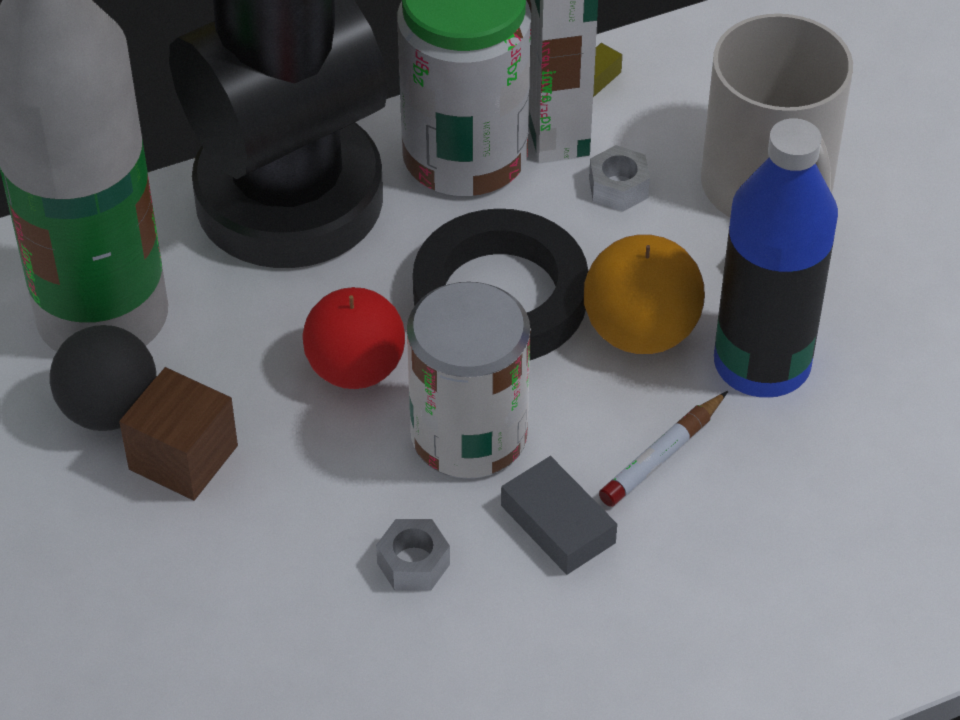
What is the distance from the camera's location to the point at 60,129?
53.53 inches

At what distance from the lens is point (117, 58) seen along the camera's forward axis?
1362 millimetres

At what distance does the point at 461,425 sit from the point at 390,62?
3.958 feet

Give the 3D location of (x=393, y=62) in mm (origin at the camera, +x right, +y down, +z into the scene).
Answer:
(-95, -326, 2565)

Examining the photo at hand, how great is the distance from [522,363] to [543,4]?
0.263 meters

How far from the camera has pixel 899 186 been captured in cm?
162.4

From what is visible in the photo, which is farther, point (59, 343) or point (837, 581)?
point (59, 343)

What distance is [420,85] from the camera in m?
1.543

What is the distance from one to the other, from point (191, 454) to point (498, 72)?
326mm

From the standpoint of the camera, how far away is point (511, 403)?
1419 mm

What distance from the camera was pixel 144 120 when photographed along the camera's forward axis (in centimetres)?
250.9

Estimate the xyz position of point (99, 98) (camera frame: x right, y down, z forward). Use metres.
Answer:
(-0.220, -0.151, 1.357)

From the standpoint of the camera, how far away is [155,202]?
161.4 cm

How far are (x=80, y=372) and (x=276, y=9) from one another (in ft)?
0.830

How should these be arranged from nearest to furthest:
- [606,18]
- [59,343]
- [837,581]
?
[837,581]
[59,343]
[606,18]

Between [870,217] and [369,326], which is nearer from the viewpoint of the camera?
[369,326]

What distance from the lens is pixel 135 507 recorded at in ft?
4.762
